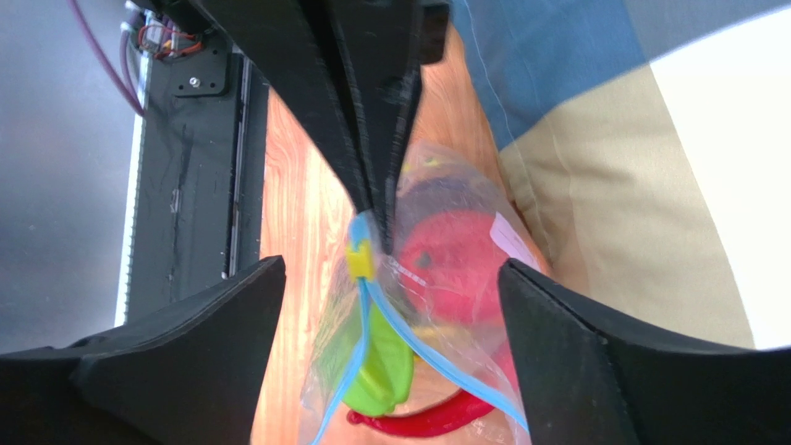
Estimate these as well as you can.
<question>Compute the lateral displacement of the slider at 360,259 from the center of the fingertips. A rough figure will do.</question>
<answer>1 cm left</answer>
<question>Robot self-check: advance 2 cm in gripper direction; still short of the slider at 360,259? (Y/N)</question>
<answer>N</answer>
